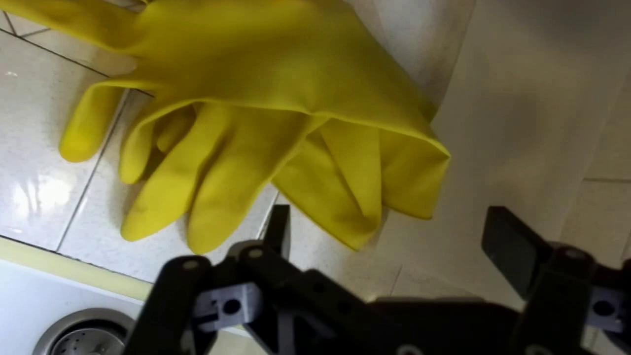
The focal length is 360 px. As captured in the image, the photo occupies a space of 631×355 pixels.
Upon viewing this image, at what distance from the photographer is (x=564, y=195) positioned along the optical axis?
264 mm

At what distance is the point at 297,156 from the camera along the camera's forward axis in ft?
0.807

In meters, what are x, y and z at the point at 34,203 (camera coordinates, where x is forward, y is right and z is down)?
(0.217, -0.171, 0.015)

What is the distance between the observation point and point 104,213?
22.7 cm

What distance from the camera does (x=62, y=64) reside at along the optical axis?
0.218 meters

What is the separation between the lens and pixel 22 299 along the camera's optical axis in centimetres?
37.3

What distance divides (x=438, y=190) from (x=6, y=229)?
0.875ft

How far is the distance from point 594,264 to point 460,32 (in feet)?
0.713

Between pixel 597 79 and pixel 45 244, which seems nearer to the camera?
pixel 45 244

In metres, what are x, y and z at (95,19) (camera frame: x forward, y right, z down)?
(0.207, -0.128, -0.091)

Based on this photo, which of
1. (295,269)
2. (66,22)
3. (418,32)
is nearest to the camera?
(295,269)

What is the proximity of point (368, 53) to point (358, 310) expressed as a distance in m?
0.185

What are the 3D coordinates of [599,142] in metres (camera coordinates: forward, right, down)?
(0.253, 0.196, -0.026)

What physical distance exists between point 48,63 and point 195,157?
0.105m

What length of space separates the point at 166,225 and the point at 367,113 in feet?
0.465

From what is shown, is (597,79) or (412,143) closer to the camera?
(412,143)

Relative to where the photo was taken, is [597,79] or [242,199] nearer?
[242,199]

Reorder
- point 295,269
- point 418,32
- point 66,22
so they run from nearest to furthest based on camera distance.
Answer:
1. point 295,269
2. point 66,22
3. point 418,32

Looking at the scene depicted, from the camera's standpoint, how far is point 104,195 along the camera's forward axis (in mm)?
227

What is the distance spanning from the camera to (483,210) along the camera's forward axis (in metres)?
0.275

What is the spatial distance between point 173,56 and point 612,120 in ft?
0.963

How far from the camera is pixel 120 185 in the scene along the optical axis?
229mm

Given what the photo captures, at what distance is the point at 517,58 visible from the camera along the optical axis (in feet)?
0.936
